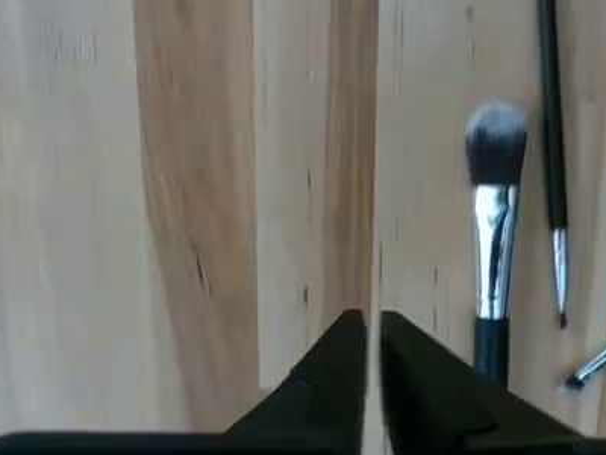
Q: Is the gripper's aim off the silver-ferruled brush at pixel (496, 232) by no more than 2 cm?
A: no
